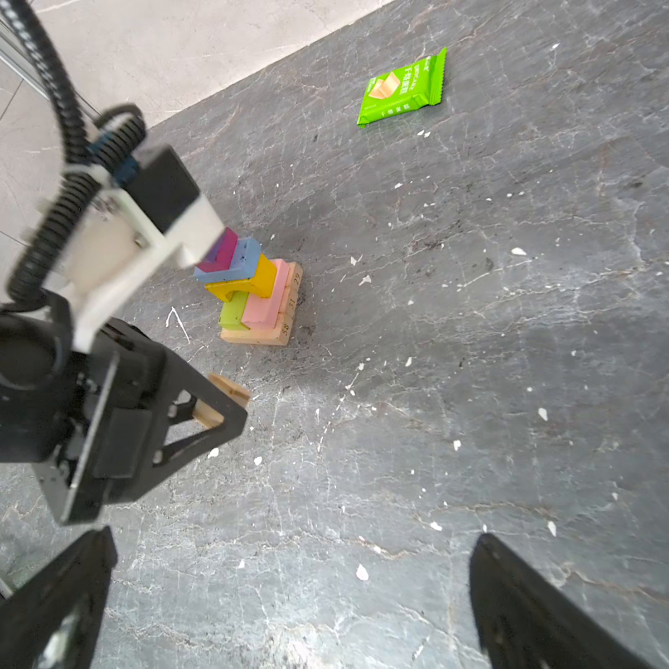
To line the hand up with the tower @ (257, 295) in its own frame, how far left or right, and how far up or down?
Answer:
Go 2.6 centimeters to the left and 3.2 centimeters down.
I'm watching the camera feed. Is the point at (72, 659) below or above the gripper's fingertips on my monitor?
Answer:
In the shot, the point at (72, 659) is below the gripper's fingertips.
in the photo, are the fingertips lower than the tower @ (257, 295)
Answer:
Yes.
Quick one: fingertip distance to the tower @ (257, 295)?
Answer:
25.4 centimeters away.
